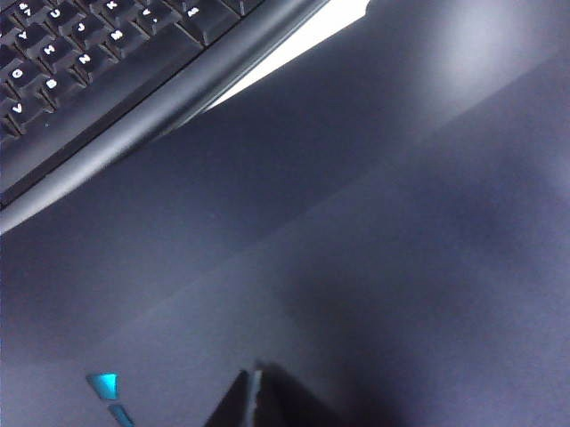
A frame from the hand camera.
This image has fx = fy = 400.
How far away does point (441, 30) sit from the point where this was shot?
Approximately 14.7 cm.

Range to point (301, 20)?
20.5 cm or so.

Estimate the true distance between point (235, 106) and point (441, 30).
They're about 8.0 cm apart.

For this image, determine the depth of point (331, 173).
13.1 cm, roughly.

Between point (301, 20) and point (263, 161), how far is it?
Looks like 10.5 cm.

